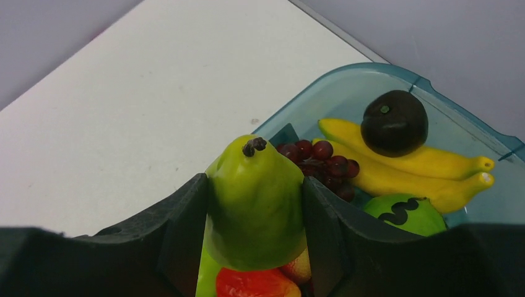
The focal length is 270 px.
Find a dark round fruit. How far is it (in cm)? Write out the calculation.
Location: (394, 122)
Endpoints: (380, 96), (408, 153)
Size in pixels = √((408 - 380)² + (153 - 96)²) = 64 px
True size ≈ 6.3 cm
Depth = focal length × true size / size in pixels = 270 × 6.3 / 64 = 26.6 cm
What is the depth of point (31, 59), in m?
0.50
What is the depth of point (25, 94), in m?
0.52
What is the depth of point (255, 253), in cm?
13.4
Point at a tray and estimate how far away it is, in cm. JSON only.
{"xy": [371, 80], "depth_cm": 30.0}
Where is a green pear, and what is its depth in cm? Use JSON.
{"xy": [255, 197], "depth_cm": 12.1}
